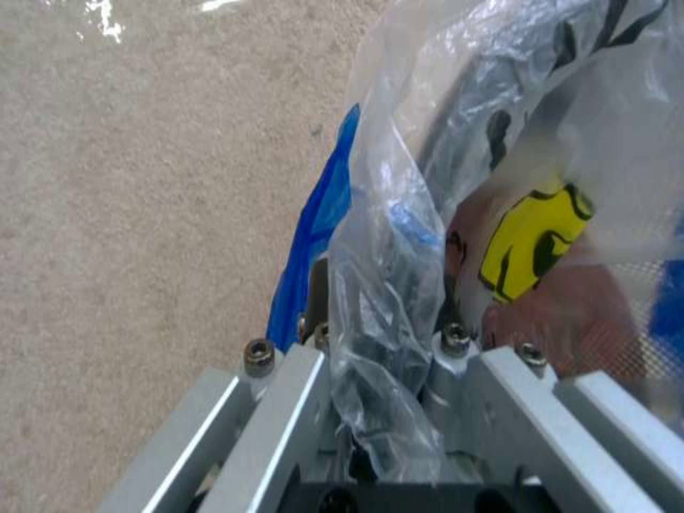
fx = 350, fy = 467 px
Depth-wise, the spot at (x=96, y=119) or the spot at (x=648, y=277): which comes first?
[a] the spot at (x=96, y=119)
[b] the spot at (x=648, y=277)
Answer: b
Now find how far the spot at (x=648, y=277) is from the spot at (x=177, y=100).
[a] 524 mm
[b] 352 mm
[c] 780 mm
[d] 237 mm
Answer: b
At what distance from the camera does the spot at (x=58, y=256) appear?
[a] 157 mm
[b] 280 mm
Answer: b
